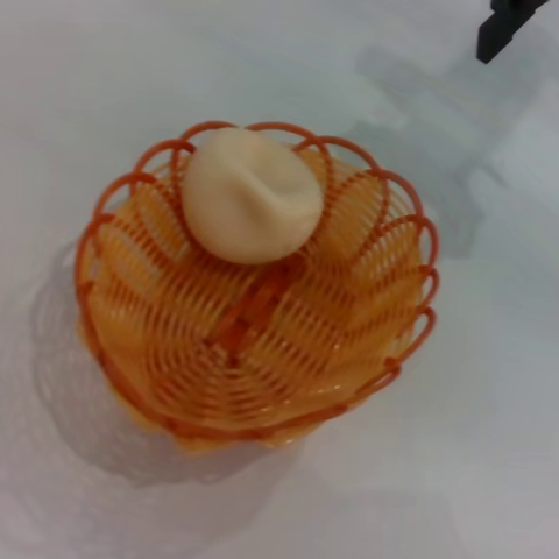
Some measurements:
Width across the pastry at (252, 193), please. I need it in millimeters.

58 mm

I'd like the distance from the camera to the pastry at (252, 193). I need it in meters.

0.278 m

